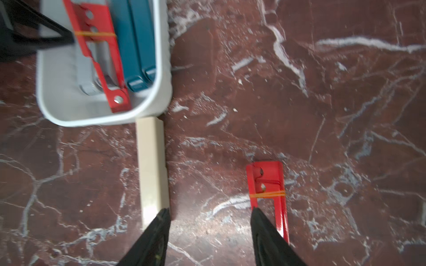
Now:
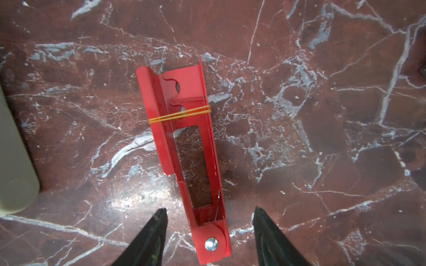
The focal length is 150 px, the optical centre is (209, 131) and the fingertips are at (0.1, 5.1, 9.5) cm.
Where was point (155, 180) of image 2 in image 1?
[239, 229]
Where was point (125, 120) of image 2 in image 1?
[225, 185]
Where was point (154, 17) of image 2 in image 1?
[251, 129]
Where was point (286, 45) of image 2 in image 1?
[337, 154]
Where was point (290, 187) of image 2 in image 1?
[341, 260]
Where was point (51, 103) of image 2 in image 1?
[186, 169]
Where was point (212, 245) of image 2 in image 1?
out of view
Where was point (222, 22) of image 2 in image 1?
[292, 136]
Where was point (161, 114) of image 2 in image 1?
[256, 192]
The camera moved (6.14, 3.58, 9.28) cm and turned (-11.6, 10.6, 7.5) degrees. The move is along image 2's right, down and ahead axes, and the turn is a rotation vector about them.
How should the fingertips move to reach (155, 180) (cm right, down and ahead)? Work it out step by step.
Same point in image 1: (239, 229)
Lens distortion: small
Without the rotation = (239, 229) rotated by (11.6, -10.6, -7.5) degrees = (218, 186)
Parallax in x = 218 - 155 = 63 px
Pixels from centre = 218 - 209 = 9 px
Depth = (focal length × move right - pixels from centre × move ahead) / parallax = (150 × 6.14 - 9 × 9.28) / 63 = (921 - 83.52) / 63 = 837.48 / 63 = 13.3 cm
Right of the camera ≈ -4.8 cm
Down from the camera ≈ 4.1 cm
From the fingertips = (right, down, depth) - fingertips = (-4.8, 4.1, 13.3) - (0.1, 5.1, 9.5) = (-4.9, -1.0, 3.8) cm
Between the fingers? no
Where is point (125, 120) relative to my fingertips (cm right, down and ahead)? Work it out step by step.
Same point in image 1: (225, 185)
Lens distortion: small
Without the rotation = (225, 185) rotated by (11.6, -10.6, -7.5) degrees = (202, 152)
Parallax in x = 202 - 125 = 77 px
Pixels from centre = 202 - 209 = -7 px
Depth = (focal length × move right - pixels from centre × move ahead) / parallax = (150 × 6.14 - (-7) × 9.28) / 77 = (921 - (-64.96)) / 77 = 985.96 / 77 = 12.8 cm
Right of the camera = (x - centre x) × depth / focal length = (125 - 209) × 12.8 / 150 = -7.2 cm
Down from the camera = (y - centre y) × depth / focal length = (120 - 131) × 12.8 / 150 = -0.9 cm
From the fingertips = (right, down, depth) - fingertips = (-7.2, -0.9, 12.8) - (0.1, 5.1, 9.5) = (-7.3, -6.0, 3.3) cm
Between the fingers? no
